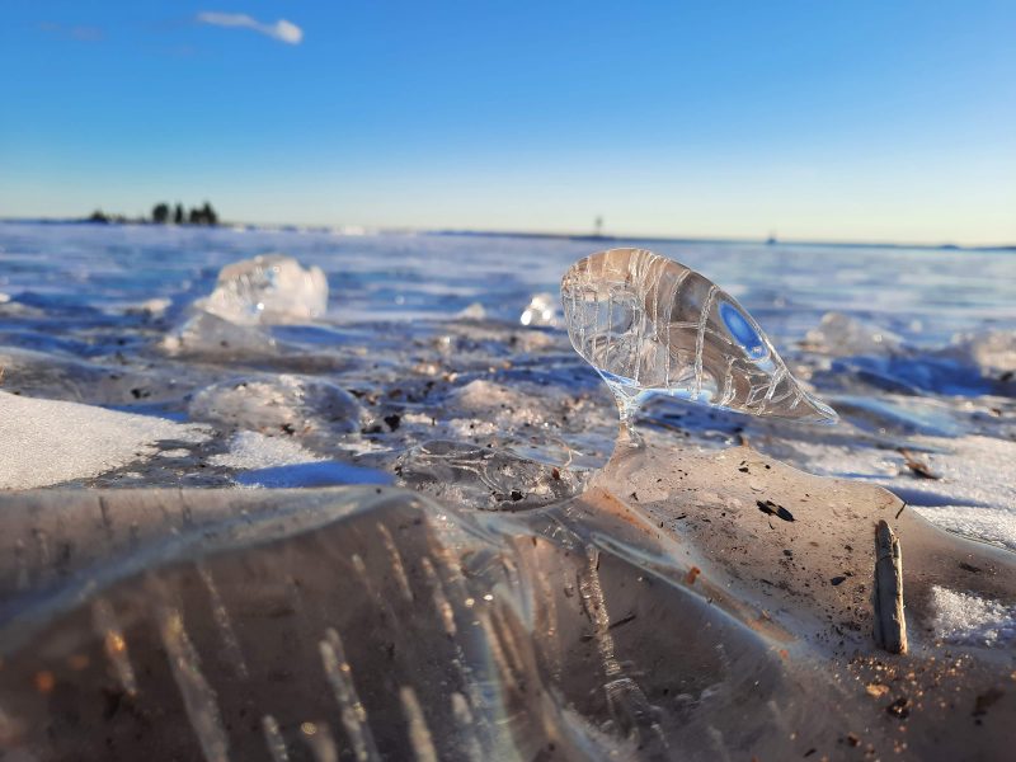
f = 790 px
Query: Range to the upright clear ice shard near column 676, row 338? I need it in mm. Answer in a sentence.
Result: In this image, the depth of the upright clear ice shard near column 676, row 338 is roughly 261 mm.
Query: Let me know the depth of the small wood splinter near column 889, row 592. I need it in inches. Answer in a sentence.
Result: The depth of the small wood splinter near column 889, row 592 is 7.1 in.
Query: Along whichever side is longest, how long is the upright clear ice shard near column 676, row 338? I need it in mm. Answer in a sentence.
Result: Tip to tip, the upright clear ice shard near column 676, row 338 measures about 102 mm.
